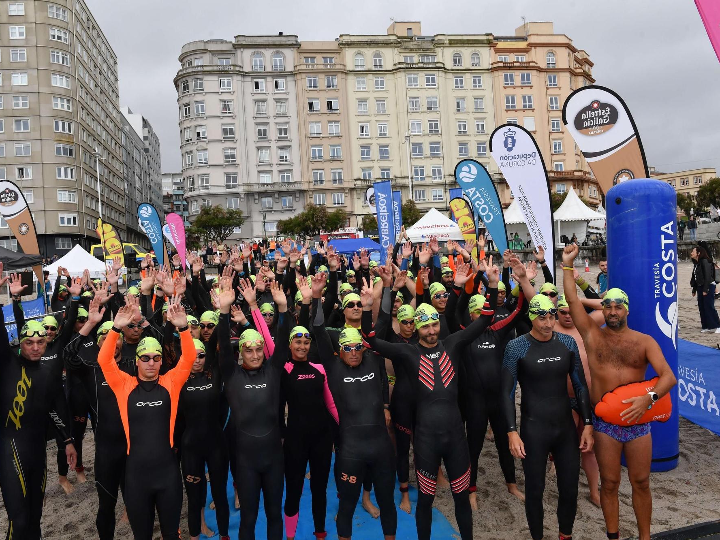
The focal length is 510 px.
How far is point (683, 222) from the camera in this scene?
124ft

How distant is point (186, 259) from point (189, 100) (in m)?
45.3

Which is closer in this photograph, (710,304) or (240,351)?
(240,351)

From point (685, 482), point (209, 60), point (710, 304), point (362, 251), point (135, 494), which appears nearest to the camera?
point (135, 494)

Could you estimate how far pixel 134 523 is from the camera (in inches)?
161

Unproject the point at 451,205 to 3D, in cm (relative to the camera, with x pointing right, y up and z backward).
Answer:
(245, 175, -1369)

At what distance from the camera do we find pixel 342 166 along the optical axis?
57.3 m

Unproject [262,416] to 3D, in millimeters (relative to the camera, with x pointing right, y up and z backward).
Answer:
(-864, -1296, -4479)

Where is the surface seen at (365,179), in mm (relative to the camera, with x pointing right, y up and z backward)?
(626, 10186, -56916)

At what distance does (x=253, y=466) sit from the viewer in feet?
14.3

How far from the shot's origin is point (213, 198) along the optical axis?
55.3m

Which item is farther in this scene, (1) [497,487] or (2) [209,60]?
(2) [209,60]

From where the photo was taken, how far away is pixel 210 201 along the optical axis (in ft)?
182

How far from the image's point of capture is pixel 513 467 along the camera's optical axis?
584 centimetres

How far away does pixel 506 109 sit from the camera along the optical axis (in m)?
59.6

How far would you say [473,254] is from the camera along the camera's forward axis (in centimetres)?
934

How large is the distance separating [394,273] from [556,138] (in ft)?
203

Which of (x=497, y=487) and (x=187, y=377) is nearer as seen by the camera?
(x=187, y=377)

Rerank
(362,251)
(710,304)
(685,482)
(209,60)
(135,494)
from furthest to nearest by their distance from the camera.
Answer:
(209,60)
(710,304)
(362,251)
(685,482)
(135,494)

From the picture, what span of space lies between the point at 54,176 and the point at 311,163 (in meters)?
25.5

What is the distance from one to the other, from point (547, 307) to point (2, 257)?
1264cm

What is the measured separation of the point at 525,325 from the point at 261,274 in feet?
11.0

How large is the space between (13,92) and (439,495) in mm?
56313
